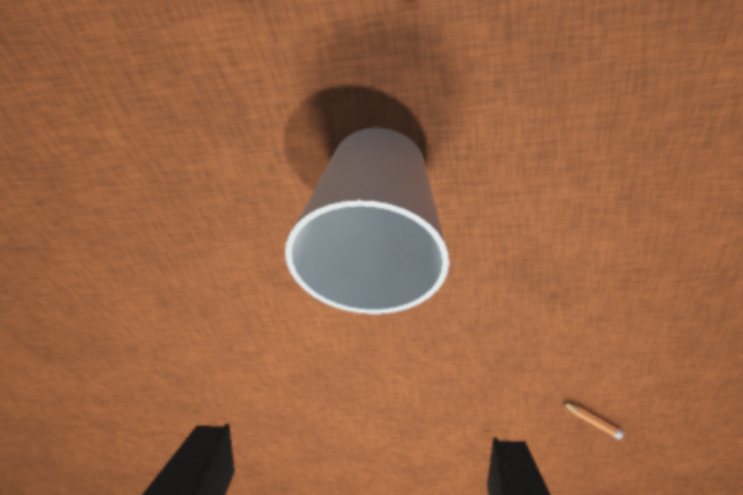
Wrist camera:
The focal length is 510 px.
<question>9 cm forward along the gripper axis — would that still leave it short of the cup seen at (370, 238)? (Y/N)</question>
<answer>Y</answer>
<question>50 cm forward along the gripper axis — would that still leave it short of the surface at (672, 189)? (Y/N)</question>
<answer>N</answer>
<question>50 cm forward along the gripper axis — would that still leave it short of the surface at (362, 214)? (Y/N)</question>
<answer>N</answer>
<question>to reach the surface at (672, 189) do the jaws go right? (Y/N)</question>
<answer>Y</answer>
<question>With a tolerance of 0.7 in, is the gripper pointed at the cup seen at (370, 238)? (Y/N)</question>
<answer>N</answer>
